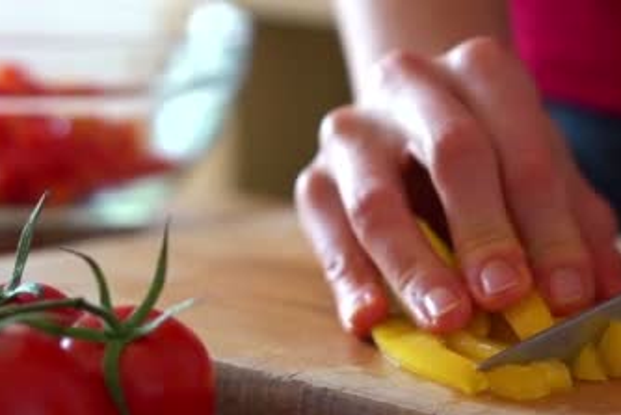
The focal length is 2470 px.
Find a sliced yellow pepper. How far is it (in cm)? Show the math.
Position in the image: (428, 356)
Edges: (374, 328), (486, 388)
Span in the image = √((486 - 374)² + (388 - 328)²) = 127 px
Physical span ≈ 3.6 cm
Distance from the camera = focal length · physical span / span in the image = 2470 · 3.6 / 127 = 70.0 cm
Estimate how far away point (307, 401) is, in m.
0.69
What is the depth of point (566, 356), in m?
0.72
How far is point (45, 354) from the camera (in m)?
0.60
